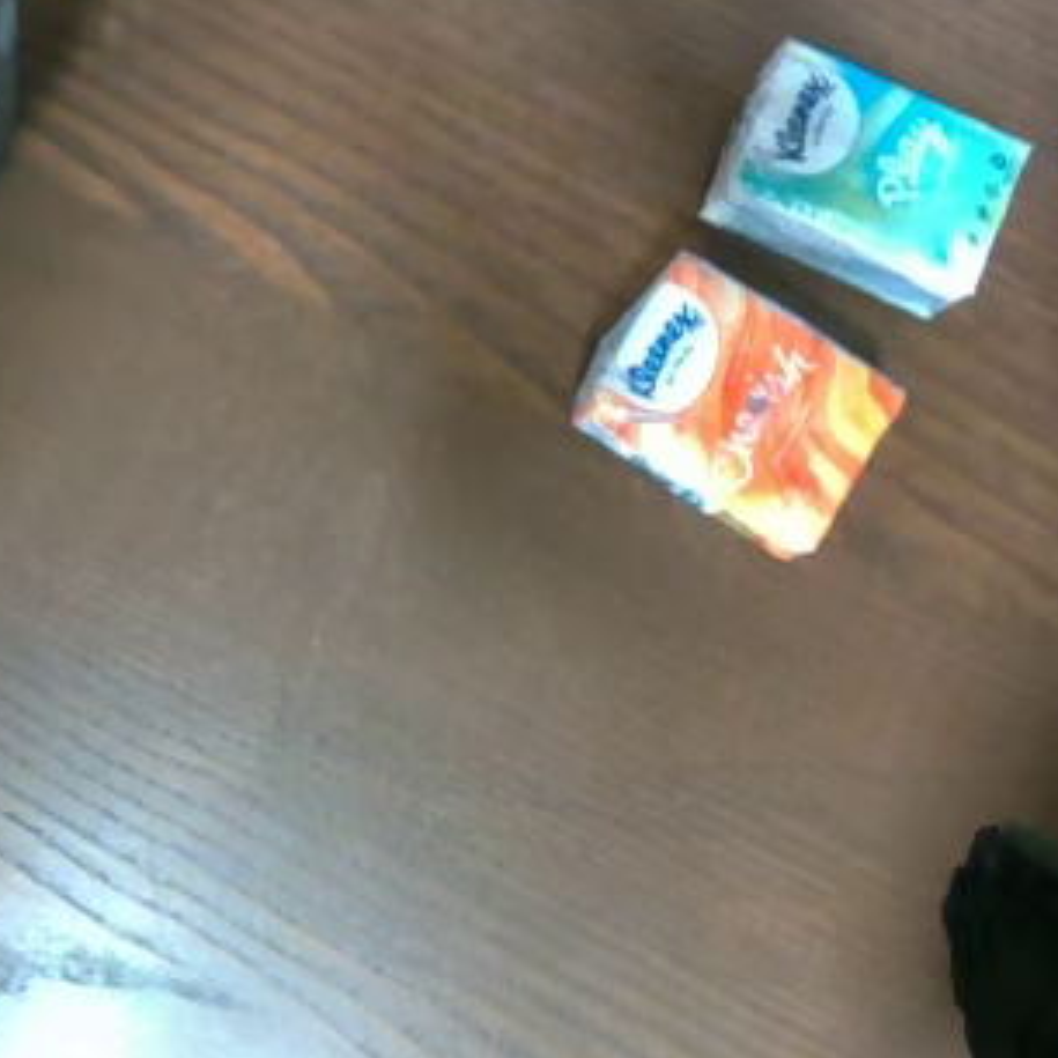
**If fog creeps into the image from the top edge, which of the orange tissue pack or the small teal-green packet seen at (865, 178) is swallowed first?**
the small teal-green packet

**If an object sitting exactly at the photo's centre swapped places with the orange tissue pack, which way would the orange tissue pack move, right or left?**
left

